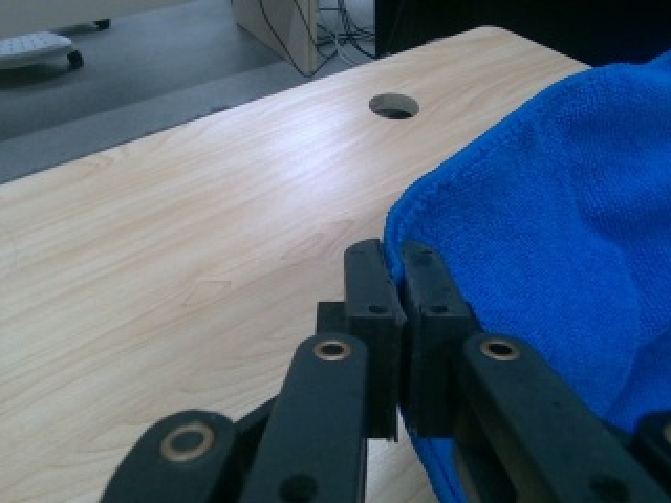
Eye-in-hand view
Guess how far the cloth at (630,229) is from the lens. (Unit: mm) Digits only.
183
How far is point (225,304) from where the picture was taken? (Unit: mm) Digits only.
281
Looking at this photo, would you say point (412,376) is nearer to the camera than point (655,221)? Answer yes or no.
Yes.
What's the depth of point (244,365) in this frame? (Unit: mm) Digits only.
254
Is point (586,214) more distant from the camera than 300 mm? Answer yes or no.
No.
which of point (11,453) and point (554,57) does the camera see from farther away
point (554,57)
